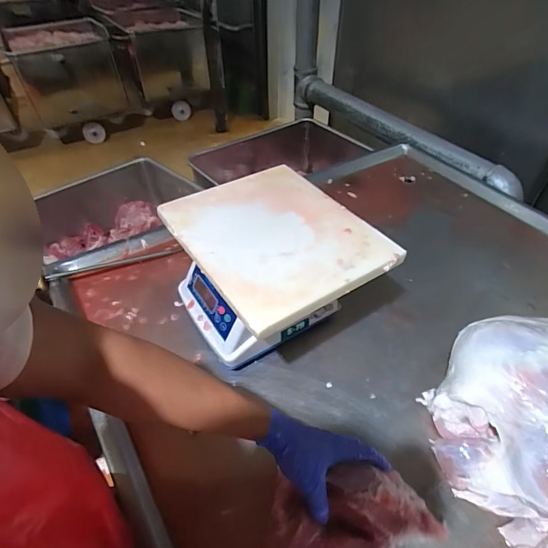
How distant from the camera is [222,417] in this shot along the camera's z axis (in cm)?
40.8

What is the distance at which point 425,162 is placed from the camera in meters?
1.195

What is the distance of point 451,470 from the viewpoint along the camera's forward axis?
1.767 ft

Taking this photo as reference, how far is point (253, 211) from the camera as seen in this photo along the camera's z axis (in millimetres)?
727

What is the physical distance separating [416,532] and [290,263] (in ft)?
1.346

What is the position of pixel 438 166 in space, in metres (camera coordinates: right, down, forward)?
(0.523, -0.338, 1.196)

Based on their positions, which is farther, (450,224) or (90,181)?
(90,181)

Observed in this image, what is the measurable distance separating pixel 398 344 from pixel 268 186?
41.8 cm

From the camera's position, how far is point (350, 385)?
64.8 cm

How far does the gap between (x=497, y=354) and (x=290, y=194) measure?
0.474 m

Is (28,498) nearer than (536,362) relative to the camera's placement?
Yes

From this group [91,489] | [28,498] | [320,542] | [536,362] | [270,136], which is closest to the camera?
[28,498]

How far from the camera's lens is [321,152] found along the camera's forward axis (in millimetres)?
1903

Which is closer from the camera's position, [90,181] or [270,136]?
[90,181]

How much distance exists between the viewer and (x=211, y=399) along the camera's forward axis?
1.338 feet

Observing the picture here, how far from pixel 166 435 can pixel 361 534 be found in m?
0.329

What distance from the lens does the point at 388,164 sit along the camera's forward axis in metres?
1.206

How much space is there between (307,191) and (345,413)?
44.2 centimetres

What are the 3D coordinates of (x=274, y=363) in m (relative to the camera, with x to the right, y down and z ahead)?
(0.001, 0.166, 0.687)

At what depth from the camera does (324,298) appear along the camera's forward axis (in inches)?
22.24

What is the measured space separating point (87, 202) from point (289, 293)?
4.242 ft

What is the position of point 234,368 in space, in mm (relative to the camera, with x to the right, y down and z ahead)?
(-71, 174, 677)

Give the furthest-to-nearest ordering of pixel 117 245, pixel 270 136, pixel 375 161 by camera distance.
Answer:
1. pixel 270 136
2. pixel 375 161
3. pixel 117 245
